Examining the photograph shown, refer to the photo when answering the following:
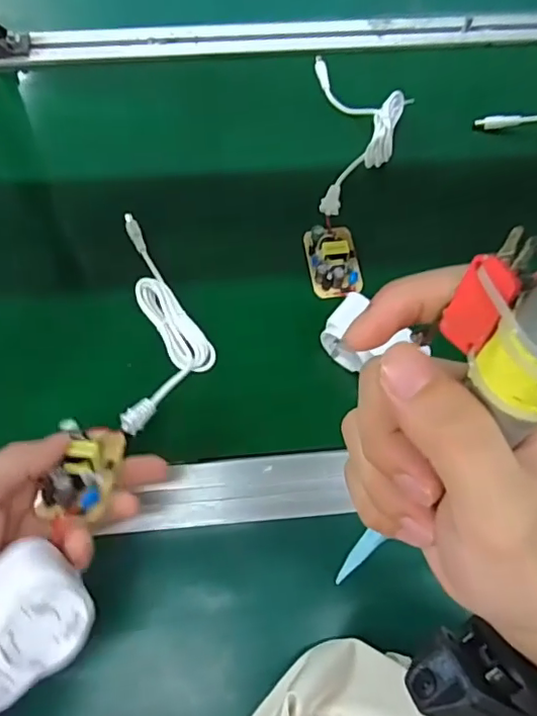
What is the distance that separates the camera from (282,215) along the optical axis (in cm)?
54.6

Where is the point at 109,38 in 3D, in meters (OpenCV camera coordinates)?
(-0.159, -0.319, 0.566)

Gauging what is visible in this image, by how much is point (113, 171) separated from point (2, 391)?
0.837ft

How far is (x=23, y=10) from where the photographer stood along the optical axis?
24.31 inches

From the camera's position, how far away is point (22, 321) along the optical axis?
60.5 cm

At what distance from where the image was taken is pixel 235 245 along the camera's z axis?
548 mm

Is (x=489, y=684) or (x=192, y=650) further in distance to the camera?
(x=192, y=650)

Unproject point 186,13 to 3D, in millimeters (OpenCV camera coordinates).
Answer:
(-97, -409, 673)

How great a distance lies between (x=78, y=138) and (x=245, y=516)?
1.308 feet

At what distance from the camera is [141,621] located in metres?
0.339

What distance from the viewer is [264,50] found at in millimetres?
562

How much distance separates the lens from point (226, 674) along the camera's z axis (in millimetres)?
330

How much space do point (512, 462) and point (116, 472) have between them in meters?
0.224

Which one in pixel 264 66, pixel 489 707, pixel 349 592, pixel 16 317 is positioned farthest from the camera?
pixel 16 317

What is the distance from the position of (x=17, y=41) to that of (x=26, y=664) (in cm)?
54.9

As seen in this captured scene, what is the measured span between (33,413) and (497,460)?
1.836 feet

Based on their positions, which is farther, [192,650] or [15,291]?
[15,291]

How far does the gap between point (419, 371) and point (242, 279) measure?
1.280ft

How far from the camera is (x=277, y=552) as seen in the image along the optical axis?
34.8cm

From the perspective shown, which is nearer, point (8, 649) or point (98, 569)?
point (8, 649)

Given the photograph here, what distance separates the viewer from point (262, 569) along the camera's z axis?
34.6 cm

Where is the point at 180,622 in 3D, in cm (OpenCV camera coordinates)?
(-5.3, 16.0, 34.0)

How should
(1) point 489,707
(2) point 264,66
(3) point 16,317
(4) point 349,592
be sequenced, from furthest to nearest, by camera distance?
(3) point 16,317 → (2) point 264,66 → (4) point 349,592 → (1) point 489,707
